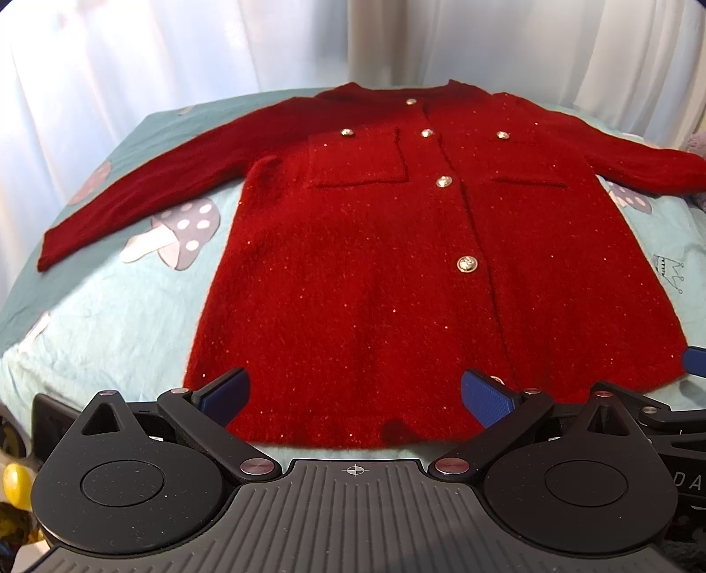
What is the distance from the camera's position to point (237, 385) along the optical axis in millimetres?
120

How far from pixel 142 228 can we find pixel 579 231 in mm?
540

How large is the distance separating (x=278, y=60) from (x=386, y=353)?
60.2 centimetres

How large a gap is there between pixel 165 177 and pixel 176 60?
345mm

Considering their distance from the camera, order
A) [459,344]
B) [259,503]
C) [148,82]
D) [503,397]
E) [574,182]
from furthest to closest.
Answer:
[148,82]
[574,182]
[459,344]
[503,397]
[259,503]

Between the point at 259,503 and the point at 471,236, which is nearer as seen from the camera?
the point at 259,503

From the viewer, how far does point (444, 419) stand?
204mm

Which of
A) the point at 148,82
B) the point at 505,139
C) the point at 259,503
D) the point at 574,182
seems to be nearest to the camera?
the point at 259,503

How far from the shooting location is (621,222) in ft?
0.967

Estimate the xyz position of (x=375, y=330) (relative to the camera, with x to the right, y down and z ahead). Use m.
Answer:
(0.015, 0.032, 0.254)

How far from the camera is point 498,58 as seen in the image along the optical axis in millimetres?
485

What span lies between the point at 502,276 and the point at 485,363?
0.087 m

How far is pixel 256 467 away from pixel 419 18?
67.5 centimetres

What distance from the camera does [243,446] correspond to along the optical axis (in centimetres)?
6.7

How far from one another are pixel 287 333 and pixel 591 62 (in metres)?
0.788

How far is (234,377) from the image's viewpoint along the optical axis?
0.393 ft

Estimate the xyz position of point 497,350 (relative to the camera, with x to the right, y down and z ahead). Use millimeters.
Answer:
(108, 47, 232)

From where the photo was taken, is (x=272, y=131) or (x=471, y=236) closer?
(x=471, y=236)

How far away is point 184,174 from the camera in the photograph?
40.4 cm

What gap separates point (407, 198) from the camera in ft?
1.094

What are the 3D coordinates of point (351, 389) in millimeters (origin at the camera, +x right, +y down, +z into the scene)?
(-3, 72, 228)

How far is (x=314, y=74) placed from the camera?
0.553m

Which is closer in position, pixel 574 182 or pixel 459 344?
pixel 459 344
